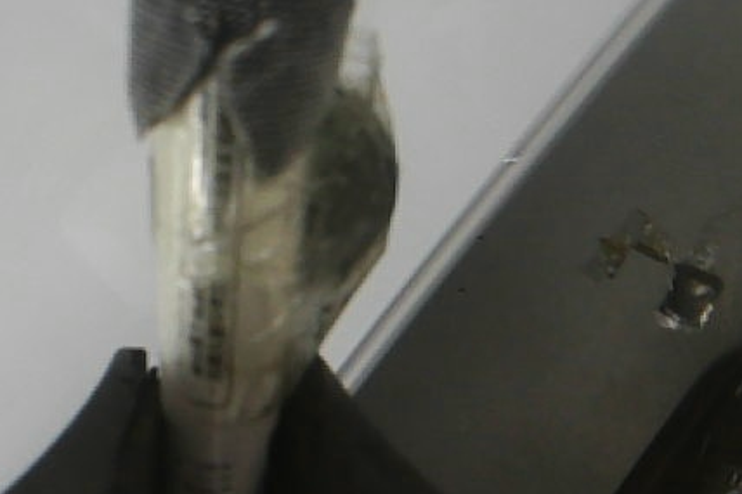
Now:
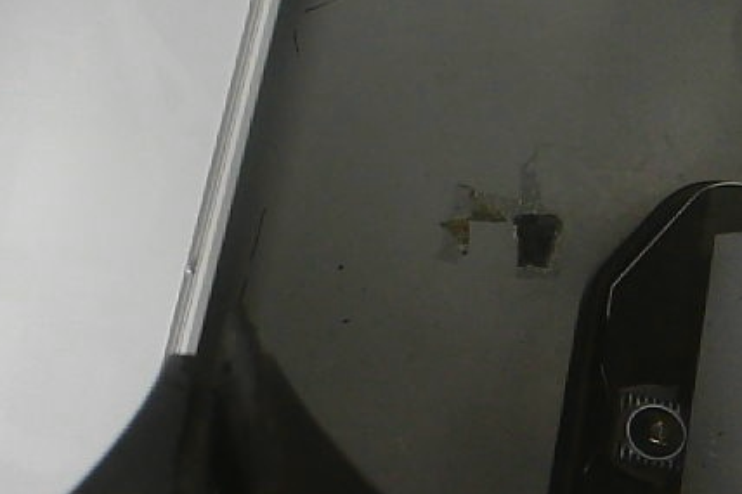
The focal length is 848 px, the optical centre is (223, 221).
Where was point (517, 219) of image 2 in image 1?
[679, 266]
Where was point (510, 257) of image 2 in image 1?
[655, 299]
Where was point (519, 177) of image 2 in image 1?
[699, 228]
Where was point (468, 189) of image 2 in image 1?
[644, 218]
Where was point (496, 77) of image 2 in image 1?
[722, 121]
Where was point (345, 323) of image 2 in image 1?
[464, 291]
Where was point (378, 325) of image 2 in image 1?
[496, 306]
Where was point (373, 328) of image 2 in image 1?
[489, 307]
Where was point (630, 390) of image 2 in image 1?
[736, 470]
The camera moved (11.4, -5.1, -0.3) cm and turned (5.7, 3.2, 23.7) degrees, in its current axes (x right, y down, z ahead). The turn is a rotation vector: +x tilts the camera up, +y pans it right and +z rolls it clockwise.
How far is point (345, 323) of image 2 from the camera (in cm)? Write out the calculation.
Same point in image 1: (464, 291)
Lens distortion: small
With the camera's turn undone = (464, 291) rotated by (-5.7, -3.2, -23.7) degrees = (441, 280)
Shift in x = 441 - 345 = 96 px
Pixels from centre = 441 - 223 = 218 px
Depth = (focal length × move right - pixels from centre × move ahead) / shift = (848 × 11.4 - 218 × (-0.3)) / 96 = (9667.2 - (-65.4)) / 96 = 9732.6 / 96 = 101.4 cm
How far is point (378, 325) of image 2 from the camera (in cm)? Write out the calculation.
Same point in image 1: (496, 306)
Lens distortion: small
With the camera's turn undone = (496, 306) rotated by (-5.7, -3.2, -23.7) degrees = (476, 281)
Shift in x = 476 - 378 = 98 px
Pixels from centre = 476 - 223 = 253 px
Depth = (focal length × move right - pixels from centre × move ahead) / shift = (848 × 11.4 - 253 × (-0.3)) / 98 = (9667.2 - (-75.9)) / 98 = 9743.1 / 98 = 99.4 cm
